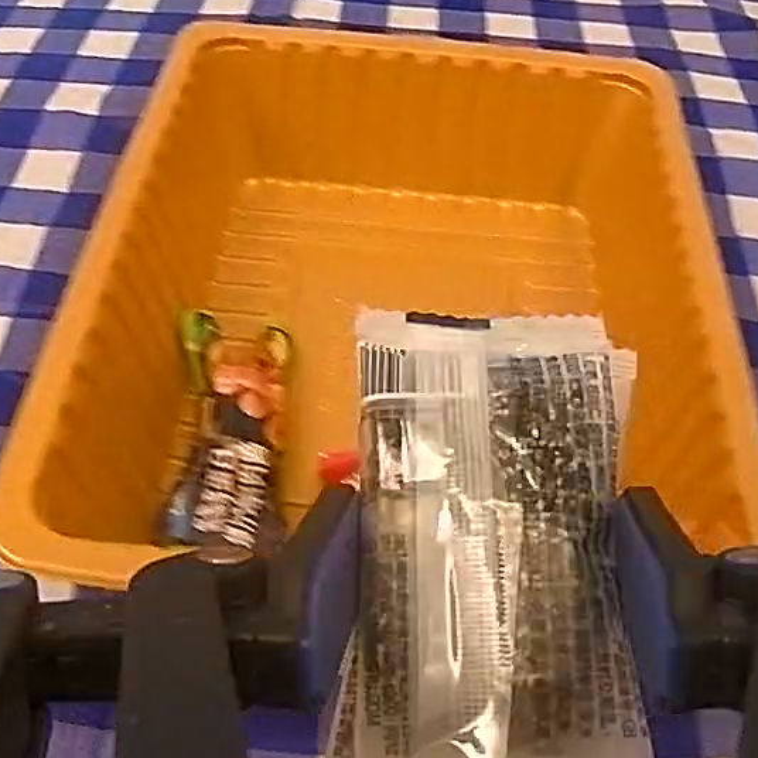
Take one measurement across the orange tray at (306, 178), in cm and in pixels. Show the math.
Real span: about 21.9 cm
Edges: (56, 311), (721, 270)
Span in pixels = sqrt((721 - 56)^2 + (311 - 270)^2) = 666 px
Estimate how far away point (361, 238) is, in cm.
44.2
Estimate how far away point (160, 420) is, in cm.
34.2
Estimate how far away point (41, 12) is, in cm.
55.6
